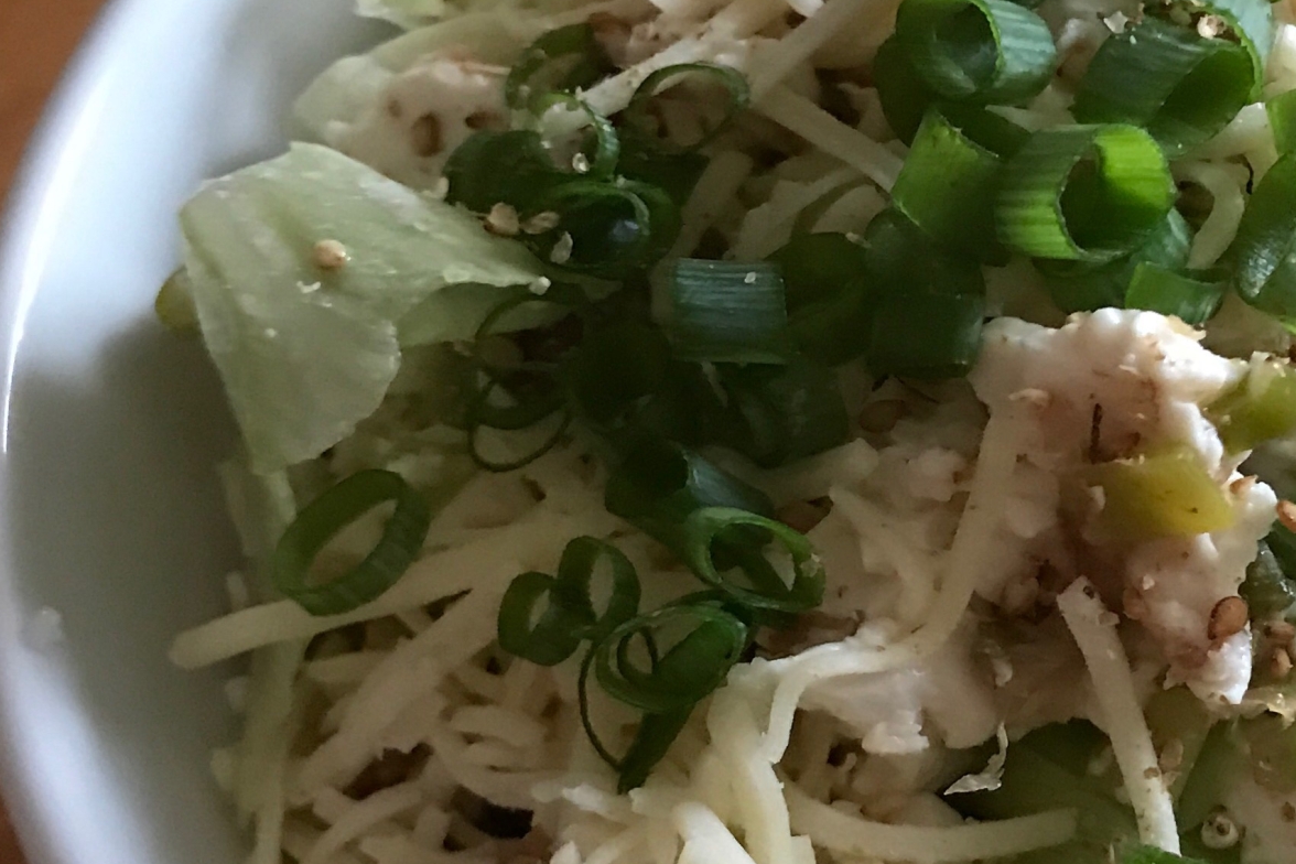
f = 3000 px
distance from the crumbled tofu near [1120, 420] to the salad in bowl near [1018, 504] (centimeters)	1
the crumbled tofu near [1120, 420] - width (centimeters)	2
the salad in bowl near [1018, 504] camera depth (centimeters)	21
